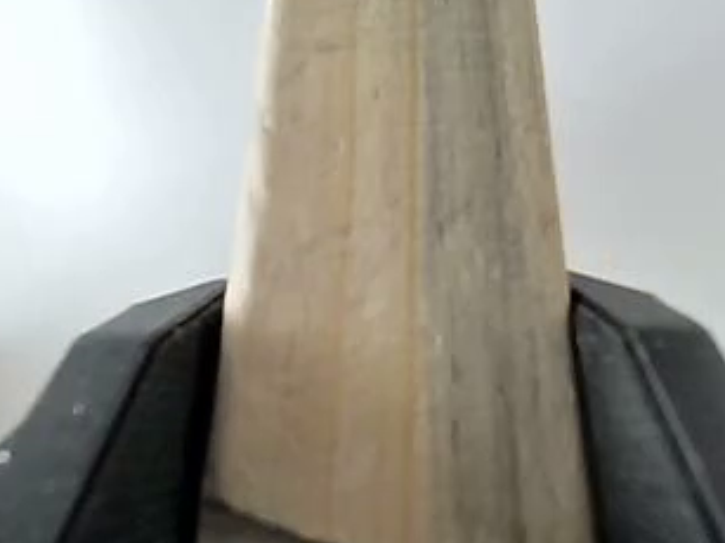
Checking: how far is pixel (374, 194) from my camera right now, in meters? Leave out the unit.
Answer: 0.086
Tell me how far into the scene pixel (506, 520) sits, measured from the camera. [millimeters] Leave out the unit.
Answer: 72
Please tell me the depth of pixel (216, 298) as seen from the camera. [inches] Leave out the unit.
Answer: 3.5
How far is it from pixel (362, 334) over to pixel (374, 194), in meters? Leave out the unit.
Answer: 0.018
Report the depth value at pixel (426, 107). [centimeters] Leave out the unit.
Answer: 9.0
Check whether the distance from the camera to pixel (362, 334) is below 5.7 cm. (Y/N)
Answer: N
